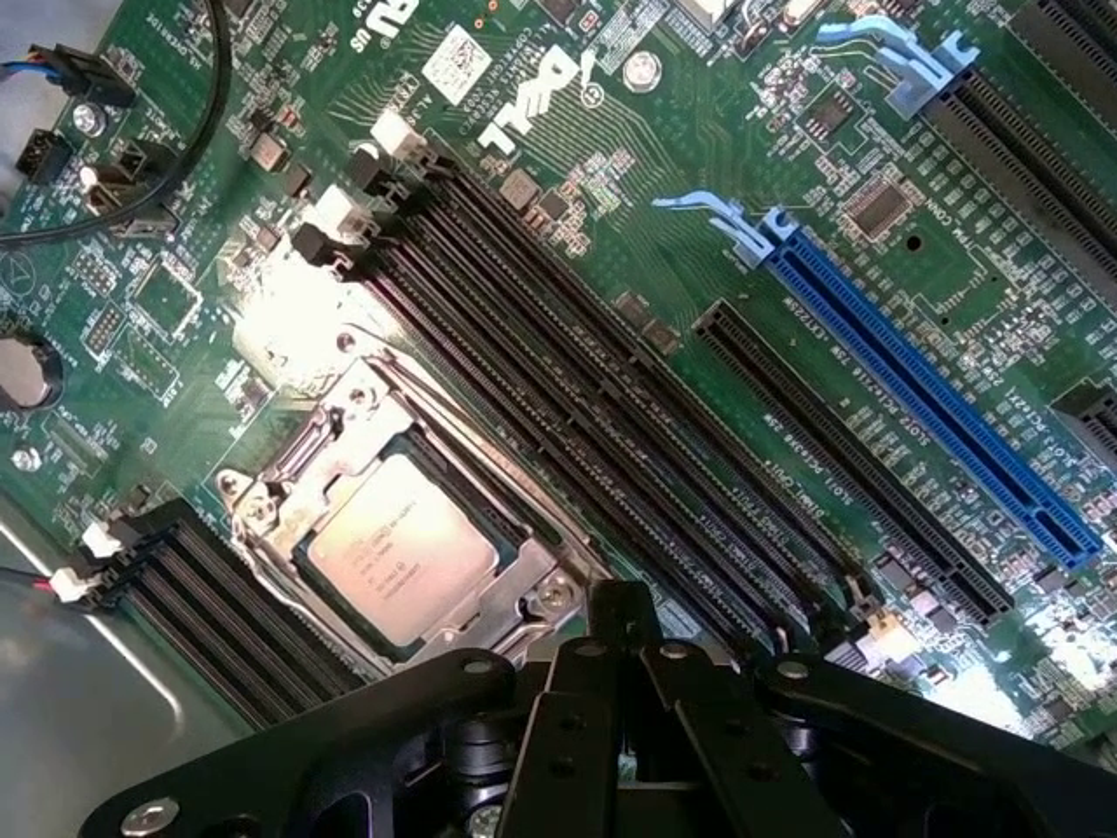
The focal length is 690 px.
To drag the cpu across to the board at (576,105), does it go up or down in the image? Up
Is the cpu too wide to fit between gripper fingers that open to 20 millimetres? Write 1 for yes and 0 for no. 1
